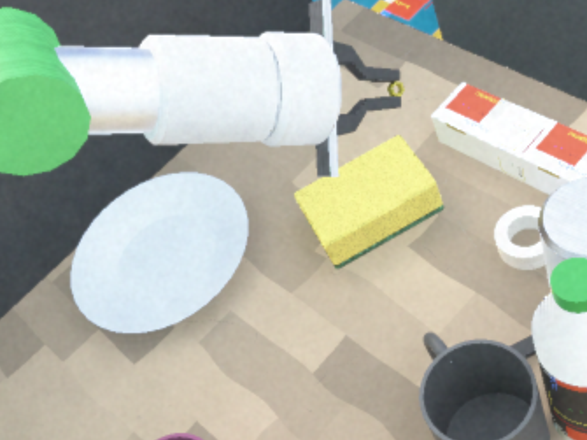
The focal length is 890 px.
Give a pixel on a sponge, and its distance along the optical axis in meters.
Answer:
(370, 200), 0.769 meters

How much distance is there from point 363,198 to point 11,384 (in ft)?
1.20

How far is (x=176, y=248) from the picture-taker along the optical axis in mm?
860

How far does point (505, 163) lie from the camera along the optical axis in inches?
30.47

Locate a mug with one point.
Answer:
(484, 411)

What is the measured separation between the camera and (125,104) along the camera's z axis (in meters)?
0.48

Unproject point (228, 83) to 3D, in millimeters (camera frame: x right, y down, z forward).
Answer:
(-36, -76, 496)

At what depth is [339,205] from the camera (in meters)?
0.78

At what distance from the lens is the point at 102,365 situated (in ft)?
2.66

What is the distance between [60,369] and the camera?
2.706ft

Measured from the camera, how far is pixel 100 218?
2.931ft

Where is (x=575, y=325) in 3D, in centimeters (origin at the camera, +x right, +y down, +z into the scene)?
(16.5, 6.1, 50.9)

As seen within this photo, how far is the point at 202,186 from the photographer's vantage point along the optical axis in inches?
34.59
